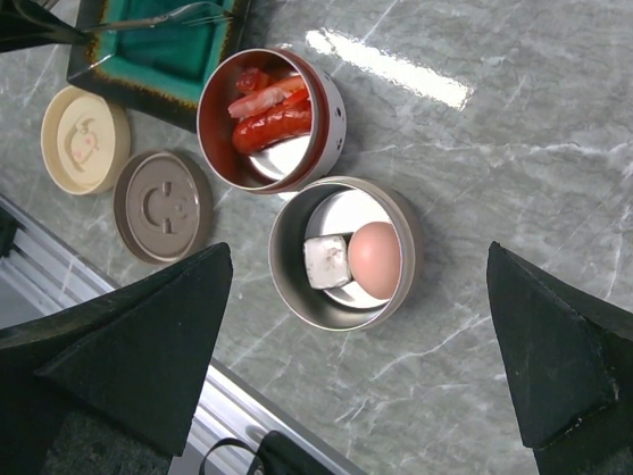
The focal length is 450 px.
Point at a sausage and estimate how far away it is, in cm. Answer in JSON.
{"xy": [284, 122], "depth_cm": 36.0}
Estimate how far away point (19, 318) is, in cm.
54.7
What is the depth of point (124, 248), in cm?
48.1
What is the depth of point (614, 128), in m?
0.30
